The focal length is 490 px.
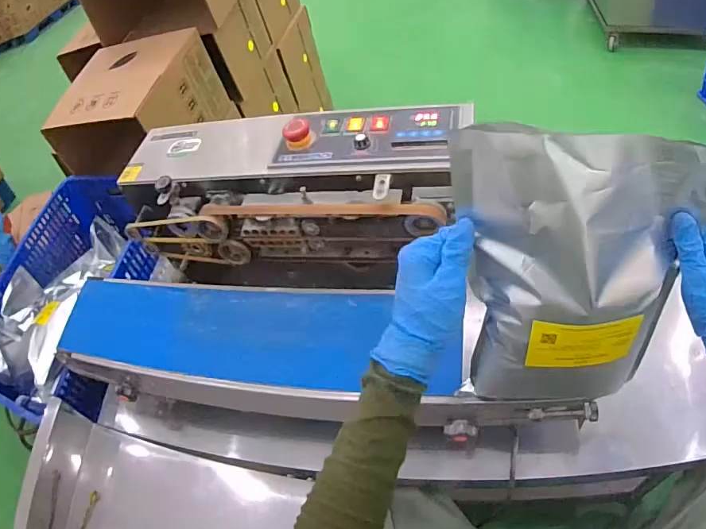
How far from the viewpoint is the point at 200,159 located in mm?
696

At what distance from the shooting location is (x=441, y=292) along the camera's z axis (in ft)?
1.205

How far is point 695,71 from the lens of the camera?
164.5 cm

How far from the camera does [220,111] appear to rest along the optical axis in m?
1.216

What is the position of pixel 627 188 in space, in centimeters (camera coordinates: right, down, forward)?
(19.5, -5.2, 30.8)

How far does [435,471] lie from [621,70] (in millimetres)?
2249

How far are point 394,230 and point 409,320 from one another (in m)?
0.241

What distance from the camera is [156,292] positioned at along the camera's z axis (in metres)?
0.705

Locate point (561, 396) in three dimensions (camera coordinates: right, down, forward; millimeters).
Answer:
(215, 147, 476)

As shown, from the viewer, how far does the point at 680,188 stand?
312mm

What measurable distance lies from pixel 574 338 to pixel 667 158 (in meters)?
0.169

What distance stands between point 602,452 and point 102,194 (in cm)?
127.5

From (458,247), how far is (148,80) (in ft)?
3.002

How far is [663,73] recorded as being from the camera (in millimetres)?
1790

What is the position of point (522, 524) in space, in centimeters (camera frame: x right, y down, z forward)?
(32.7, 58.2, 91.5)

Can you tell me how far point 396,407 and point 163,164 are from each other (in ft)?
1.759

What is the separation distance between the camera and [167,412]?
30.72 inches

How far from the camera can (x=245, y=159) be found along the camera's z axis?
2.183 ft
